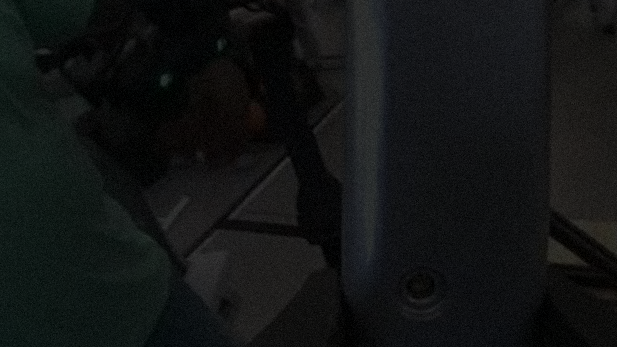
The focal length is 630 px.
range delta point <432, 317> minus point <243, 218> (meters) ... -2.90
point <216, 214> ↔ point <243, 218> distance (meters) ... 0.19
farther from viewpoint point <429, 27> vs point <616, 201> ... point <616, 201>
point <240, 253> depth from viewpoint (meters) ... 2.74
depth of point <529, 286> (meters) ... 0.09
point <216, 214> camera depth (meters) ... 3.12
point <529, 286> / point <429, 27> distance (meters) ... 0.04
